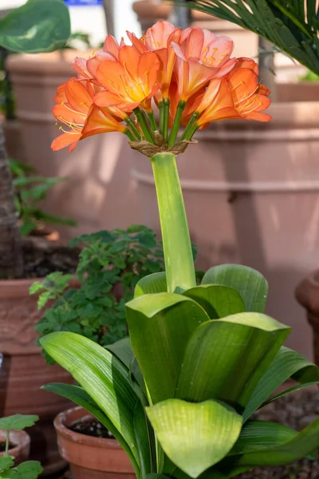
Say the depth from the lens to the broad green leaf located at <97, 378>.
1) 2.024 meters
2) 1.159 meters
2

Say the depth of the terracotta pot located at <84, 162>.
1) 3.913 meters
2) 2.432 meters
2

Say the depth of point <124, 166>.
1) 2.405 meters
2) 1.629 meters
1

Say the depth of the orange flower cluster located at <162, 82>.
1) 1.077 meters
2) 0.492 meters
1

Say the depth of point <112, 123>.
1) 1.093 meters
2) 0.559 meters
1

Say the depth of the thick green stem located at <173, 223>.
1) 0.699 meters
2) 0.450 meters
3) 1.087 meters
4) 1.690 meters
3

